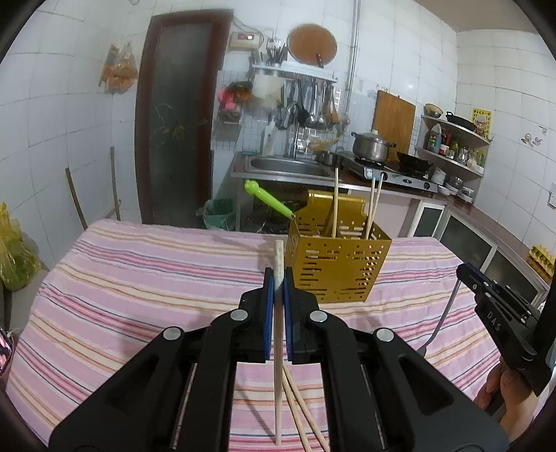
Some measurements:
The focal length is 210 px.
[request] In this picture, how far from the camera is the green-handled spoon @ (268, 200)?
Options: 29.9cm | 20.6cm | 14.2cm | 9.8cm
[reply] 29.9cm
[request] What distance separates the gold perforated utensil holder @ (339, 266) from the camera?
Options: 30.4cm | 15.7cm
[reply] 30.4cm
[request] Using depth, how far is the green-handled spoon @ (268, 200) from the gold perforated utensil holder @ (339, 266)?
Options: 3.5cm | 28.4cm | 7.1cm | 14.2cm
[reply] 14.2cm
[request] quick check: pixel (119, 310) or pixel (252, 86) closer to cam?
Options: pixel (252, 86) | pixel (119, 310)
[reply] pixel (119, 310)
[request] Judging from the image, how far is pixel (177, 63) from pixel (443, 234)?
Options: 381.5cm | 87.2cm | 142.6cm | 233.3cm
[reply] 233.3cm
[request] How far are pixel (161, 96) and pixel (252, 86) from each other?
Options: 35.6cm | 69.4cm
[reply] 69.4cm
